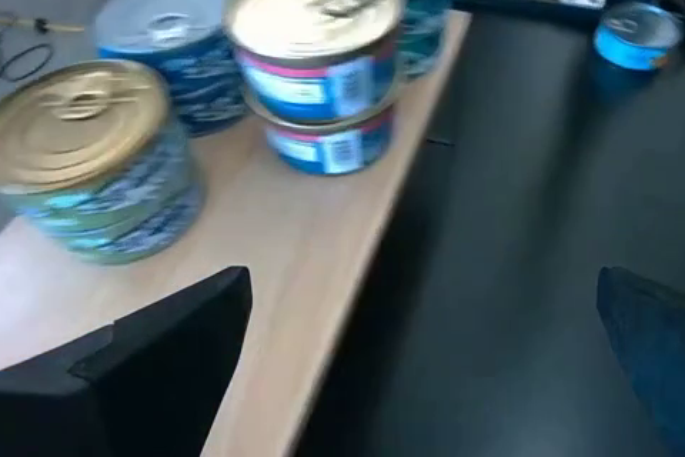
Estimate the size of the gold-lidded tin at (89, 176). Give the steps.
True size ≈ 10.0 cm
Edges: (46, 76), (126, 260)
Size in the image = √((126 − 46)² + (260 − 76)²) = 201 px
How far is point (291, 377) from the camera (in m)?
0.20
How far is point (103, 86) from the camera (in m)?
0.22
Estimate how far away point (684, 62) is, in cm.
52.6
